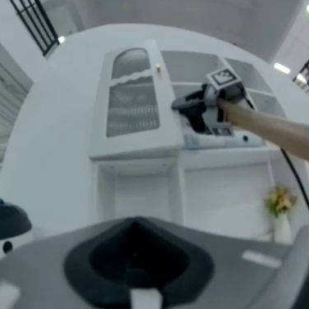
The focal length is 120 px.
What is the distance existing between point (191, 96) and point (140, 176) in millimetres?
414

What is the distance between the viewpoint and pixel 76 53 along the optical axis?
3.481 feet

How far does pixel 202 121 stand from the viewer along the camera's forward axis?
13.18 inches

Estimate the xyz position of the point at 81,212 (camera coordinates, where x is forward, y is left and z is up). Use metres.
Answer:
(0.522, 0.362, -0.296)

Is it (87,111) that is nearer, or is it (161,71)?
(161,71)

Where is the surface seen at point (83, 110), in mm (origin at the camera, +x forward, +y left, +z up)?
(740, 478, 314)

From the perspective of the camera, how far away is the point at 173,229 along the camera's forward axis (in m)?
0.079

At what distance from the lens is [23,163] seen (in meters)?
0.584

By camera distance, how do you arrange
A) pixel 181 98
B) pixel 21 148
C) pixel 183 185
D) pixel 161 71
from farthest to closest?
pixel 21 148 > pixel 161 71 > pixel 183 185 > pixel 181 98

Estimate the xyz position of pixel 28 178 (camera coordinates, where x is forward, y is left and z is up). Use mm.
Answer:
(552, 821, -158)

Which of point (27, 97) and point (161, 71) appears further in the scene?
point (27, 97)

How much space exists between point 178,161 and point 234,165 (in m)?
0.430

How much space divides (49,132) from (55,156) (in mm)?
222

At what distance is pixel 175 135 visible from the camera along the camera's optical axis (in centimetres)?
33.8

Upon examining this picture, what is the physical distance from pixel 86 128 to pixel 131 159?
0.505 metres

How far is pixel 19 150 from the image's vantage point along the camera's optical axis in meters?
0.615

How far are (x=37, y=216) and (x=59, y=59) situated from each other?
1767 mm

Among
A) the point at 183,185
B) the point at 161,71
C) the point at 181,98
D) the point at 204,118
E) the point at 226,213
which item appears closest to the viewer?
the point at 204,118

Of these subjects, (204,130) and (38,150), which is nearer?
(204,130)

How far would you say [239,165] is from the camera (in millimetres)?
633

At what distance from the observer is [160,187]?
0.578 meters

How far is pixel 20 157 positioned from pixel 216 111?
1.172 meters

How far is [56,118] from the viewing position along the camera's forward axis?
0.715 m
